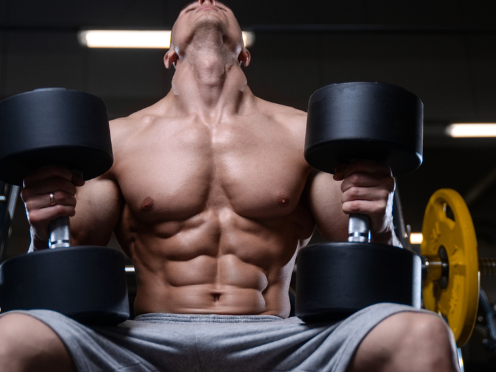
Q: For this image, is the camera closer to the spot at pixel x=351, y=293 or not, when compared with the yellow weight plate at x=459, y=262? (Y/N)
A: Y
Q: Camera distance of the gray shorts at x=216, y=342?
A: 1.45 meters
Q: The black dumbbell at x=344, y=143 and the yellow weight plate at x=459, y=262: distance?
A: 0.56 meters
Q: I want to know how far the gray shorts at x=216, y=342 is from the spot at pixel x=28, y=114.
A: 0.47 meters
Q: Tell me the distance from the viewpoint to the black dumbbell at x=344, y=143.
A: 1.46 meters
Q: Estimate how far from the lens the spot at pixel x=358, y=167 is.
A: 1.51 meters
Q: How far does the spot at pixel x=348, y=296 sit from the spot at pixel x=358, y=167?
A: 0.23 meters
